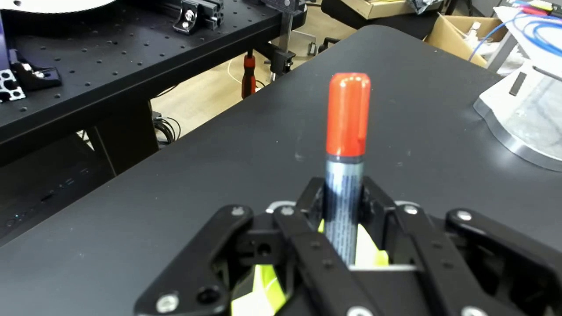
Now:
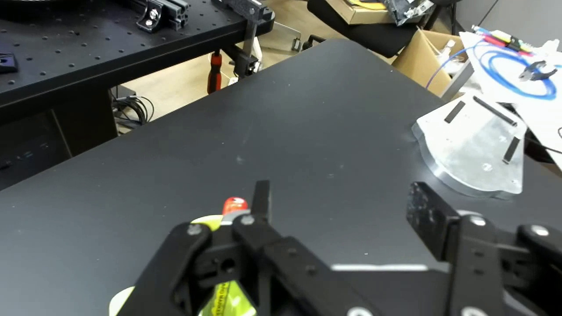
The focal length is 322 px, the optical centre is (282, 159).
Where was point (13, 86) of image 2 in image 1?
[60, 99]
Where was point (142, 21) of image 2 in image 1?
[178, 24]
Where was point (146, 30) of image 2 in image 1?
[183, 32]
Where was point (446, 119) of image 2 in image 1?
[510, 92]
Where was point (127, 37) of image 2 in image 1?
[166, 41]
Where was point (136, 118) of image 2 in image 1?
[164, 139]
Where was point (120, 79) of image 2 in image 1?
[162, 86]
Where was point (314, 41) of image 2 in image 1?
[329, 43]
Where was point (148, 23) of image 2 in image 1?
[185, 24]
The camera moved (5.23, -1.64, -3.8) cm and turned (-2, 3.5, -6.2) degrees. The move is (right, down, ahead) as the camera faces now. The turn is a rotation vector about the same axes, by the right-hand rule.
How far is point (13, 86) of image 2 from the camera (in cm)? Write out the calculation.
In image 1: (60, 99)
Lens distortion: small
Corrected for the turn = (60, 99) rotated by (2, -3.5, 6.2) degrees = (37, 58)
Shift in y = 58 - 86 = -28 px
Pixels from centre = 58 - 159 = -101 px
Depth = (focal length * move down - pixels from centre * move ahead) / shift = (322 * (-1.64) - (-101) * (-3.8)) / (-28) = (-528.08 - 383.8) / (-28) = -911.88 / (-28) = 32.6 cm
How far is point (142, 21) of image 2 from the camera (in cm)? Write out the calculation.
In image 1: (178, 24)
Lens distortion: small
Corrected for the turn = (178, 24) rotated by (2, -3.5, 6.2) degrees = (170, -4)
Shift in x = 170 - 142 = 28 px
Pixels from centre = 170 - 282 = -112 px
Depth = (focal length * move right - pixels from centre * move ahead) / shift = (322 * 5.23 - (-112) * (-3.8)) / 28 = (1684.06 - 425.6) / 28 = 1258.46 / 28 = 44.9 cm
